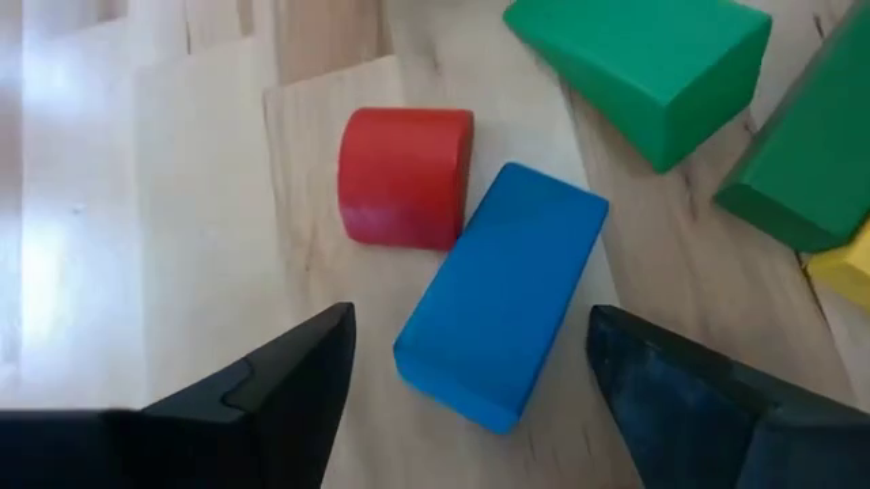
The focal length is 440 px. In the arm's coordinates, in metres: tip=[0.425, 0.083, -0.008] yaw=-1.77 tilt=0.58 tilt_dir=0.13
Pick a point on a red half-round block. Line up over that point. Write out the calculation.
Red half-round block: pixel (404, 178)
Going straight down, the gripper lands at: (478, 325)
Gap right in the picture: about -0.015 m
Gap up in the picture: about 0.034 m
Picture right, in the arm's axes = (cos(yaw), sin(yaw)) = (cos(-1.77), sin(-1.77)) = (-0.198, -0.980)
Picture up, in the arm's axes = (-sin(yaw), cos(yaw)) = (0.980, -0.198)
Move = gap right * picture right + gap up * picture up = -0.015 * (-0.198, -0.980) + 0.034 * (0.980, -0.198) = (0.036, 0.008) m
Target = tip + move = (0.425, 0.083) + (0.036, 0.008) = (0.461, 0.091) m
Distance to move = sqrt(0.036^2 + 0.008^2) = 0.037 m
Lined up already (within 0.02 m)? 0.037 >= 0.02, so no
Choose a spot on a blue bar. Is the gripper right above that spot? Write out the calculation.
Blue bar: pixel (503, 311)
Going straight down, the gripper lands at: (478, 325)
Gap right in the picture: about 0.008 m
Gap up in the picture: about 0.003 m
Picture right, in the arm's axes = (cos(yaw), sin(yaw)) = (cos(-1.77), sin(-1.77)) = (-0.198, -0.980)
Picture up, in the arm's axes = (-sin(yaw), cos(yaw)) = (0.980, -0.198)
Move = gap right * picture right + gap up * picture up = 0.008 * (-0.198, -0.980) + 0.003 * (0.980, -0.198) = (0.001, -0.008) m
Target = tip + move = (0.425, 0.083) + (0.001, -0.008) = (0.426, 0.075) m
Distance to move = sqrt(0.001^2 + (-0.008)^2) = 0.008 m
Lined up (within 0.02 m)? 0.008 < 0.02, so yes
